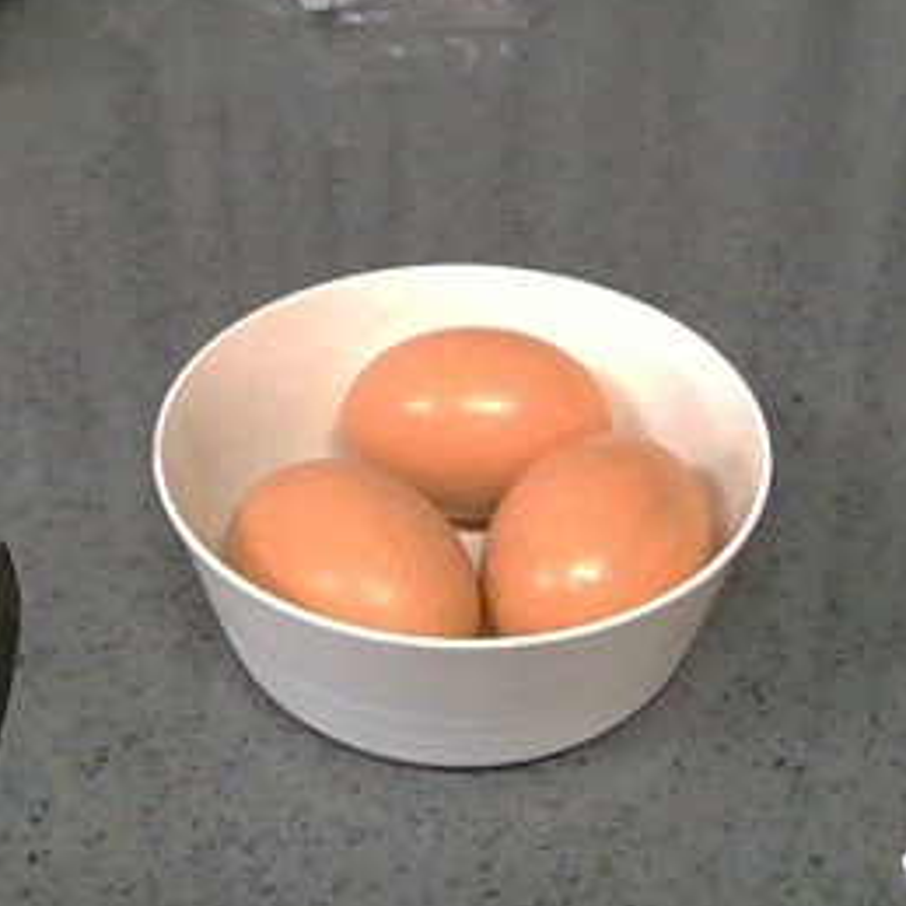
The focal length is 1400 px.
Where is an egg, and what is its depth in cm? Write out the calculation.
Location: (603, 526)
Edge pixels: (482, 557), (706, 501)
Span in the image = √((706 − 482)² + (557 − 501)²) = 231 px
Actual span ≈ 4.4 cm
Depth = focal length × actual span ÷ span in the image = 1400 × 4.4 ÷ 231 = 26.7 cm
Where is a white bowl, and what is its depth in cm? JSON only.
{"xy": [253, 404], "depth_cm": 29.7}
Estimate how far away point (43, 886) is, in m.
0.237
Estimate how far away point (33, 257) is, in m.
0.418
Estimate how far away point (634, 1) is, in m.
0.622
